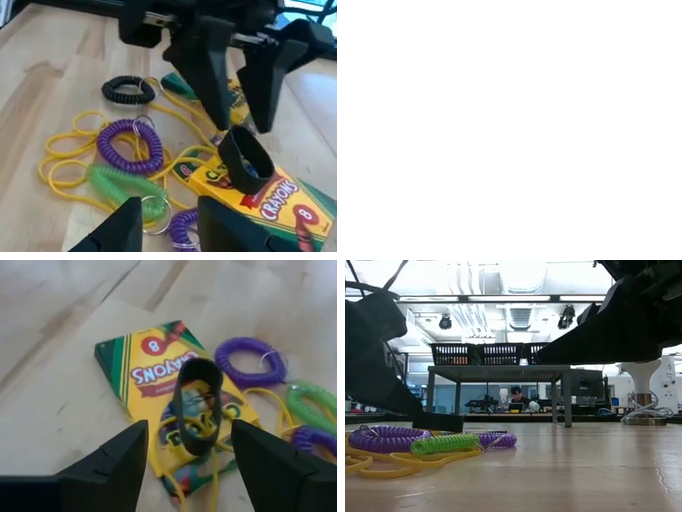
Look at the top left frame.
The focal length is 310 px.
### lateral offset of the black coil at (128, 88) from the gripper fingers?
1.2 in to the left

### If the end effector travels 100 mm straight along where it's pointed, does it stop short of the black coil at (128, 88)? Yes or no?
yes

